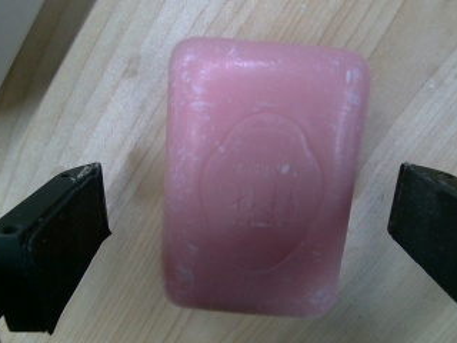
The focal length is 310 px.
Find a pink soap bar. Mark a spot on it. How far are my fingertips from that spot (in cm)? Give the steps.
Where the fingertips would meet: pixel (243, 189), depth: about 11.2 cm
Pink soap bar: pixel (269, 97), depth: about 6.2 cm
Forward = object depth - fingertip depth = 6.2 - 11.2 = -5.0 cm
Right of the fingertips: about 0.0 cm
Down from the fingertips: about -2.1 cm
Total distance = sqrt(forward^2 + right^2 + down^2) = sqrt((-5.0)^2 + 0.0^2 + (-2.1)^2) = 5.4 cm
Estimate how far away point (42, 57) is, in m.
0.101
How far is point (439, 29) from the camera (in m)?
0.096
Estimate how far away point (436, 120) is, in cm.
10.2
